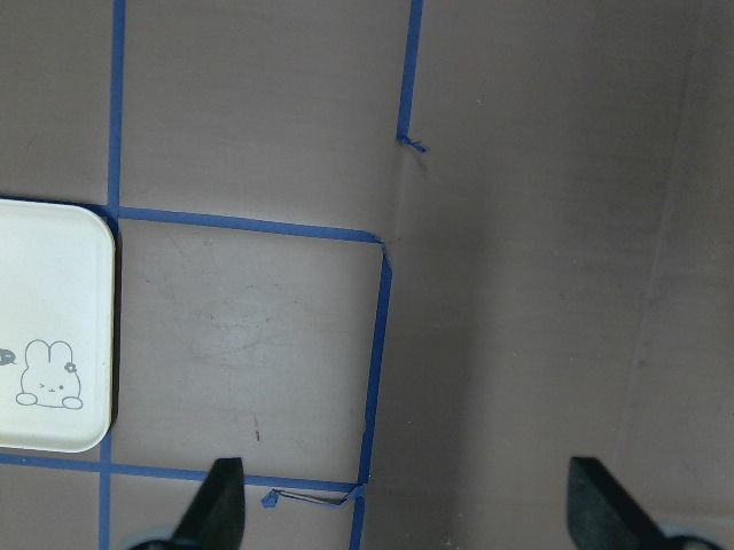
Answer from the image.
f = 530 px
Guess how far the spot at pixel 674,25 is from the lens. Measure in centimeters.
44.5 centimeters.
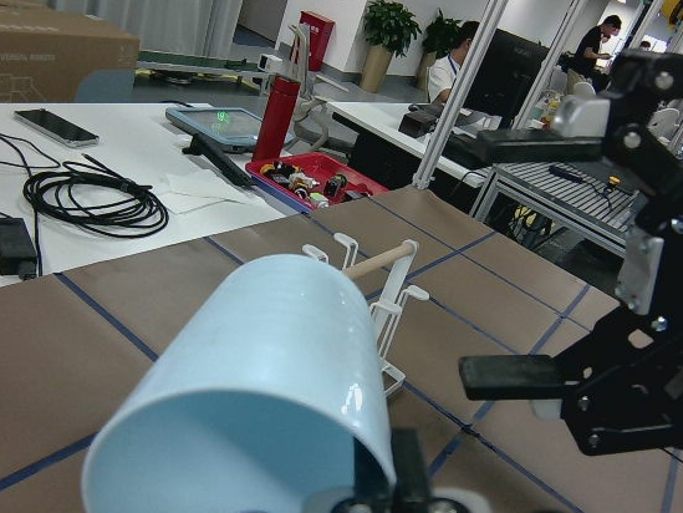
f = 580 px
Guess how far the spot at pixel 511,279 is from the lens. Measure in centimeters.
112.7 centimeters.
